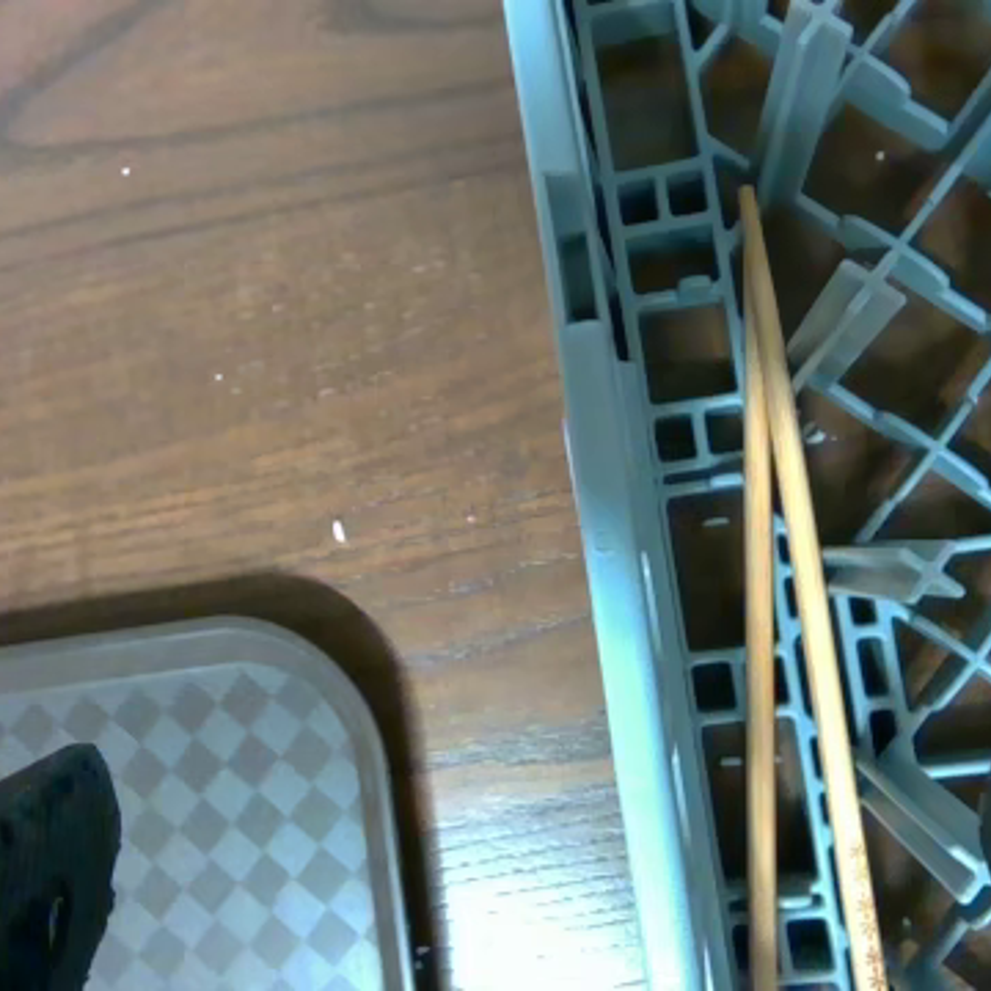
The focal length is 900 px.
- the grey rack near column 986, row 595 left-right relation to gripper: Right.
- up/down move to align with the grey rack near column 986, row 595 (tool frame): Down 5 cm.
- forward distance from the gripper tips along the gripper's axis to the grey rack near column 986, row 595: 13 cm.
